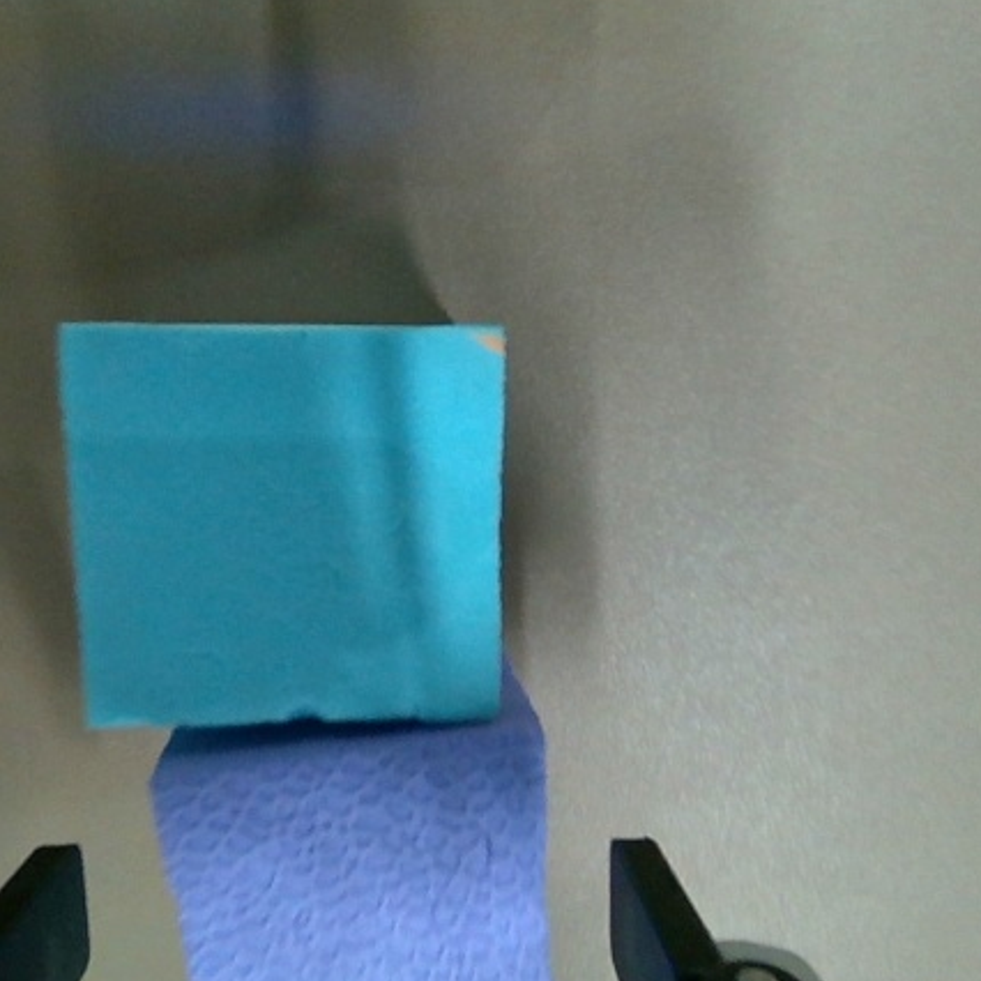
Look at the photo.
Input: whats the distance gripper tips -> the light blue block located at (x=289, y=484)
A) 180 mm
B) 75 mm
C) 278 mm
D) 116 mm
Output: B) 75 mm
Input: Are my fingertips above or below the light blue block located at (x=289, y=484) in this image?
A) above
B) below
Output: B) below
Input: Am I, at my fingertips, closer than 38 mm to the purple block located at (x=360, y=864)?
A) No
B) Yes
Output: B) Yes
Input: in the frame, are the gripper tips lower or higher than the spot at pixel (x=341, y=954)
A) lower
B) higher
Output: B) higher
